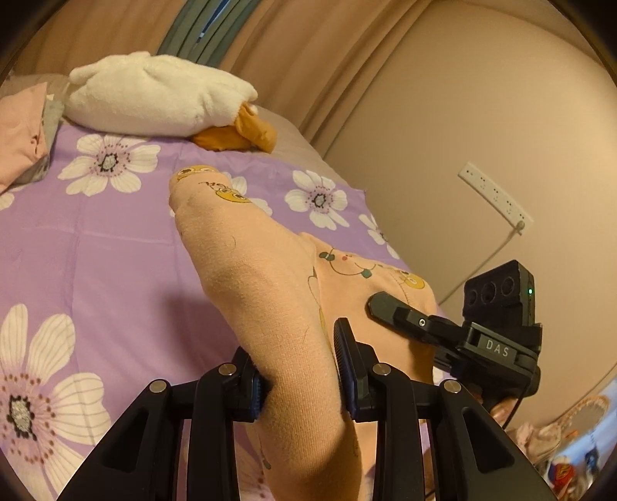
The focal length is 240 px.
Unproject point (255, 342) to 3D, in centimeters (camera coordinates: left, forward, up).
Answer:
(2.0, 8.3, -2.8)

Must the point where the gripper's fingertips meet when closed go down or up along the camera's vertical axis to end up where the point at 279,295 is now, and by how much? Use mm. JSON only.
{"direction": "up", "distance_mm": 23}

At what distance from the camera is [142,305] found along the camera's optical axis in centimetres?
23.3

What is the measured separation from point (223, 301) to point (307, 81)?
150.9 centimetres

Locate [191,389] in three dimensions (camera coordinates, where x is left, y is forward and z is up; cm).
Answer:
(4.1, 6.8, -4.4)

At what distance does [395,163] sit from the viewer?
3.916ft

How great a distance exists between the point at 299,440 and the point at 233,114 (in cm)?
57.8

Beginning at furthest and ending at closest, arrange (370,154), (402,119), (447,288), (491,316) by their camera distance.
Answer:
(370,154) → (402,119) → (447,288) → (491,316)

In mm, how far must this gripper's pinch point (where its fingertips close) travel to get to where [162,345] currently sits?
189

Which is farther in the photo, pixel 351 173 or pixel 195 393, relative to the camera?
pixel 351 173

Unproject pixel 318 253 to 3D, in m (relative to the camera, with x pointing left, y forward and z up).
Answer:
(-0.007, 0.172, 0.009)

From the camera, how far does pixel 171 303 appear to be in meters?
0.260

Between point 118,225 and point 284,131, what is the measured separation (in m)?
0.966

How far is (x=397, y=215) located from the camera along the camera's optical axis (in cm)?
119.8

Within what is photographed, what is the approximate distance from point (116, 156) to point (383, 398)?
0.606 m

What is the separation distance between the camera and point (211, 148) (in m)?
0.506

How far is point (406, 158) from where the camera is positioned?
113.9 cm

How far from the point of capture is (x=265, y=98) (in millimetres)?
1111

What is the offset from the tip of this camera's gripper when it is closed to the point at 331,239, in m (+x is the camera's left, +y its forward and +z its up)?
(-0.058, 0.471, 0.100)

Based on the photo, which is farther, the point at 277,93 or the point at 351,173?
the point at 351,173

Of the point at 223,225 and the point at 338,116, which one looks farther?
the point at 338,116

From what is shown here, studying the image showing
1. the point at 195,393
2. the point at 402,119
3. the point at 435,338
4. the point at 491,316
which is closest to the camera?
the point at 195,393

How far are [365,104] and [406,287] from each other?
163.1cm

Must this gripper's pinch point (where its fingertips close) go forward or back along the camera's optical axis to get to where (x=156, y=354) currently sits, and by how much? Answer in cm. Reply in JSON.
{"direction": "forward", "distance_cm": 7.4}

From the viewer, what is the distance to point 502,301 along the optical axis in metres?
0.156

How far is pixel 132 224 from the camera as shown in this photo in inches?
11.97

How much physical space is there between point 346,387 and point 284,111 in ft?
4.975
